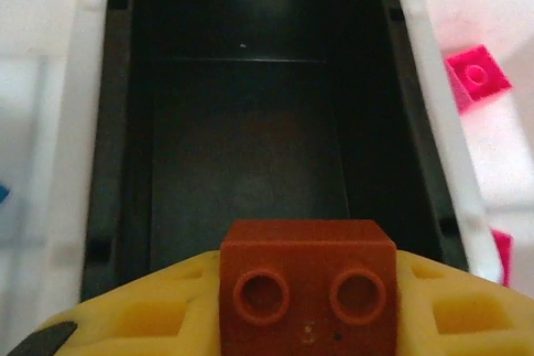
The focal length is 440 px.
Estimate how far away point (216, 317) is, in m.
0.067
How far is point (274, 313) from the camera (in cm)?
6.8
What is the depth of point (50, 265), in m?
0.122
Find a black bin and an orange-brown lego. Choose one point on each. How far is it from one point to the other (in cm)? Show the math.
Black bin: pixel (262, 97), depth ≈ 24.1 cm
Orange-brown lego: pixel (308, 288), depth ≈ 7.0 cm
Offset in the image plane ≈ 4.2 cm
Depth offset = 24.1 − 7.0 = 17.1 cm
Total distance = √(offset in the image plane² + depth offset²) = √(4.2² + 17.1²) = 17.6 cm
